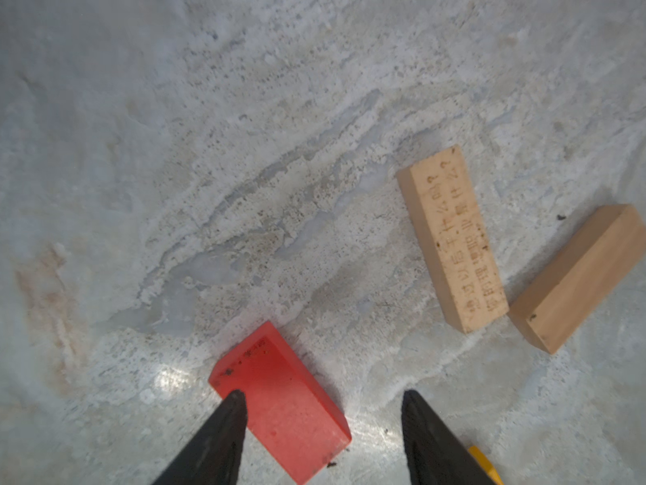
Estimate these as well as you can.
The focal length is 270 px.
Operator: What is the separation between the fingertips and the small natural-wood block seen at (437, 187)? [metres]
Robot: 0.088
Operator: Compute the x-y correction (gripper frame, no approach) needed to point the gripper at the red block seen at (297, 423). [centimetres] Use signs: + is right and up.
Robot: (-1.2, -2.4)
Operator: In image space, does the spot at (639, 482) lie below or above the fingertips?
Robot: below
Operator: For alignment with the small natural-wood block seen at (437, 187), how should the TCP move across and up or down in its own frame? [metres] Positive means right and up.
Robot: (0.046, 0.058)
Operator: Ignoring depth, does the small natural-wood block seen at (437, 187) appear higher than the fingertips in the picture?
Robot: yes
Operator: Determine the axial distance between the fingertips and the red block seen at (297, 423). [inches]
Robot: 0.3
